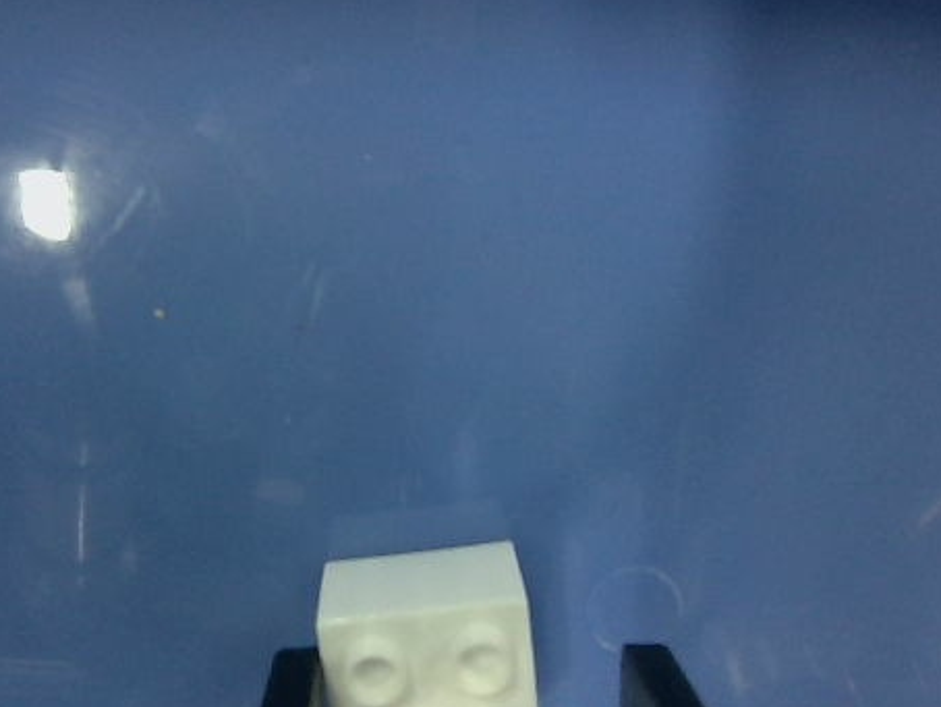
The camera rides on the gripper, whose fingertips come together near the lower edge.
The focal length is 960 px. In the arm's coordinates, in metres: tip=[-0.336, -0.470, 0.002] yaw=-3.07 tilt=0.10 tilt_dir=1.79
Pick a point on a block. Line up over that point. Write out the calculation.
Block: at (423, 633)
Going straight down, the gripper lands at: (469, 701)
Gap right in the picture ≈ -0.008 m
Gap up in the picture ≈ 0.019 m
Picture right, in the arm's axes = (cos(yaw), sin(yaw)) = (cos(-3.07), sin(-3.07)) = (-0.997, -0.072)
Picture up, in the arm's axes = (-sin(yaw), cos(yaw)) = (0.072, -0.997)
Move = gap right * picture right + gap up * picture up = -0.008 * (-0.997, -0.072) + 0.019 * (0.072, -0.997) = (0.009, -0.018) m
Goal = tip + move = (-0.336, -0.470) + (0.009, -0.018) = (-0.327, -0.488) m
Distance to move = sqrt(0.009^2 + (-0.018)^2) = 0.02012 m
Lined up already (within 0.02 m)? 0.02012 >= 0.02, so no
